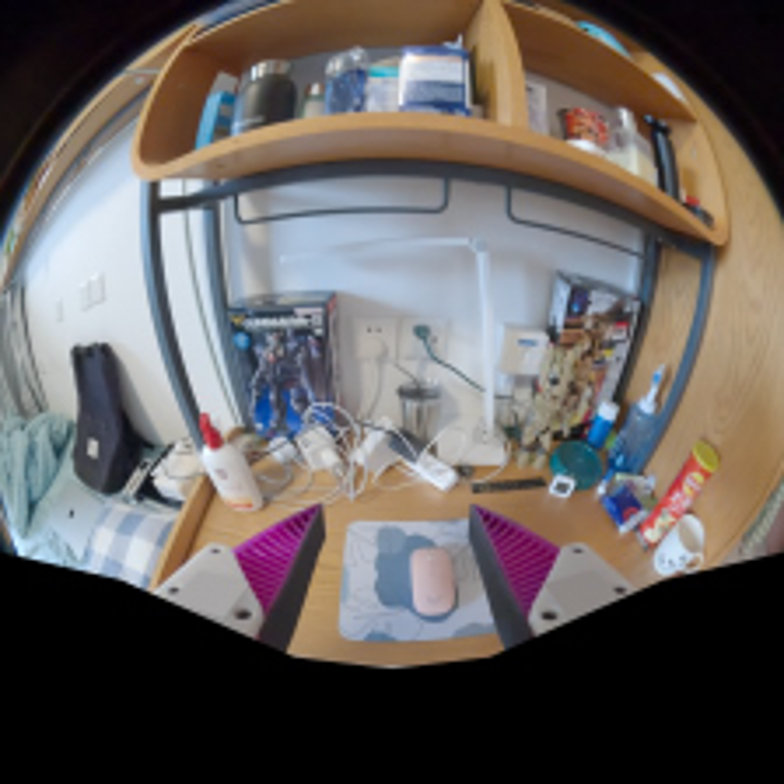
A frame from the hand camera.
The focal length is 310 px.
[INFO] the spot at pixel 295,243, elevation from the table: 40.7 centimetres.
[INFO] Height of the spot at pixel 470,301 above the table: 29.1 centimetres.
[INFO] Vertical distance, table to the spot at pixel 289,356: 21.2 centimetres.
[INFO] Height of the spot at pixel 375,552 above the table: 0.0 centimetres.
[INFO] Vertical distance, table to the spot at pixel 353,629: 0.0 centimetres.
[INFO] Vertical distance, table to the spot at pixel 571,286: 35.9 centimetres.
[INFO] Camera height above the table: 44.9 centimetres.
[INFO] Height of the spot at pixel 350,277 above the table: 33.5 centimetres.
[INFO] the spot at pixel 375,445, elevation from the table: 8.2 centimetres.
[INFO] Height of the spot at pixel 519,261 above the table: 37.8 centimetres.
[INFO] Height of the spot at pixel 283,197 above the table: 50.1 centimetres.
